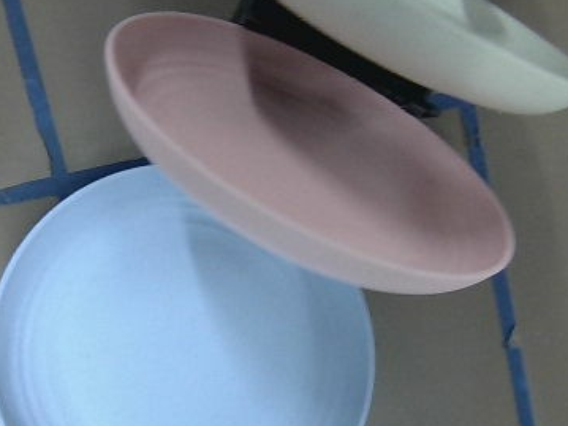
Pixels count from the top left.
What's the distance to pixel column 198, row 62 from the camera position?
About 0.35 m.
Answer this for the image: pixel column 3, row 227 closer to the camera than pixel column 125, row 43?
No
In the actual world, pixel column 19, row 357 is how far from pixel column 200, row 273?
About 0.11 m apart.
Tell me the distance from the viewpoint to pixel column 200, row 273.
Its depth is about 0.41 m.
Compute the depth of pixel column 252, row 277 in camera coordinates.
Close to 0.42 m.
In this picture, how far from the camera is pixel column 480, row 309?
That's 0.45 m.
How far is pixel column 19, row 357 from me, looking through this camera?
About 0.39 m.
